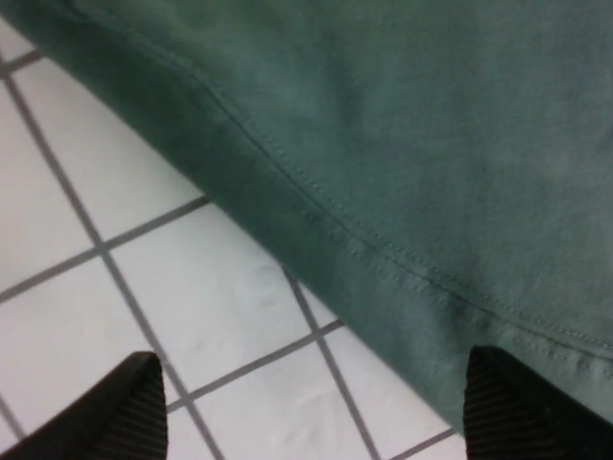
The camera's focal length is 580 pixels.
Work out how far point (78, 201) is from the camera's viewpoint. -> 0.160 meters
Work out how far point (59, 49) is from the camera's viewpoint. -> 0.149 meters
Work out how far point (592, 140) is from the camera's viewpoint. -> 0.177 meters
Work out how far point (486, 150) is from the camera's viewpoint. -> 0.171 meters
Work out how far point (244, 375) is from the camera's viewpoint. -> 0.179 meters
